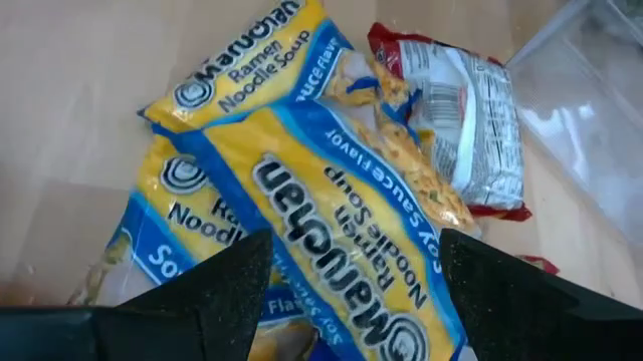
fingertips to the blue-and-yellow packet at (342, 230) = 2.3 centimeters
